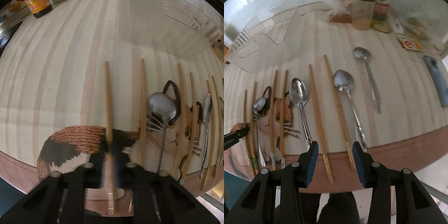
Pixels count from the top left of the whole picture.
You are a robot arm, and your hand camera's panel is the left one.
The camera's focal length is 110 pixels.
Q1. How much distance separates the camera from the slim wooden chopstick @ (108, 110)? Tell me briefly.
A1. Roughly 12.7 centimeters from the viewpoint.

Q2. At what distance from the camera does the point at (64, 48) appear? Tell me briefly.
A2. Roughly 13.8 centimeters from the viewpoint.

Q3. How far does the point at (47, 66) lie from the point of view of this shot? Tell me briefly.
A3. 13.3 centimeters, roughly.

